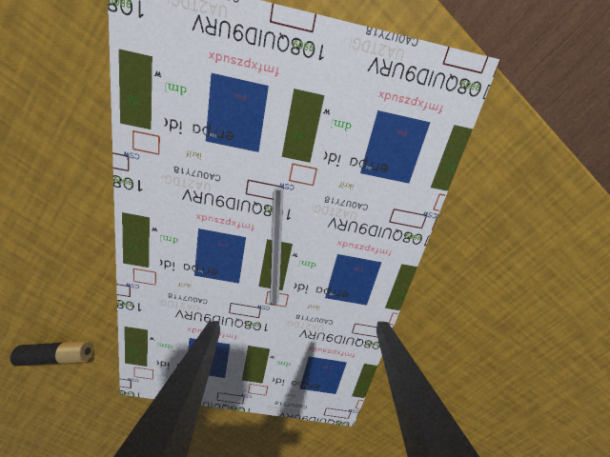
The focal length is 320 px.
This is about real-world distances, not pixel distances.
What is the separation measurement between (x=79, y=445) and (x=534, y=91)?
133.1 centimetres

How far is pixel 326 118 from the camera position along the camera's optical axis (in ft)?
0.473

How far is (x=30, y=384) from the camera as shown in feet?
0.832

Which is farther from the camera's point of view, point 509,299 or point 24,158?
point 509,299

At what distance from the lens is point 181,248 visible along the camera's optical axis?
170 mm

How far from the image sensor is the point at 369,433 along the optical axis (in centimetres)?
27.9

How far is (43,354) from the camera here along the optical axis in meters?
0.225

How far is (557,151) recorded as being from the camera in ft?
0.598

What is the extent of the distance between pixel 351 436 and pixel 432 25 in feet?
1.009

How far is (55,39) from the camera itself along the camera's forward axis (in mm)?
159

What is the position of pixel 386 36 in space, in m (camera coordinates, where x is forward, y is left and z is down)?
(0.132, -0.033, -0.079)

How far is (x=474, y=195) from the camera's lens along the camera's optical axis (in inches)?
7.58

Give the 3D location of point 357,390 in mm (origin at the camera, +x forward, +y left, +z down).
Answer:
(213, -35, 108)

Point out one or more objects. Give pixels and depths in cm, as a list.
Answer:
- book (217, 170): 15.4 cm
- battery (51, 353): 22.4 cm

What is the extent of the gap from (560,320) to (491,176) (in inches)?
5.07

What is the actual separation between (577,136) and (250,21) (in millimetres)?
1340

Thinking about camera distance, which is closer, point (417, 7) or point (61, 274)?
point (417, 7)

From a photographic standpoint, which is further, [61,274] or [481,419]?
[481,419]
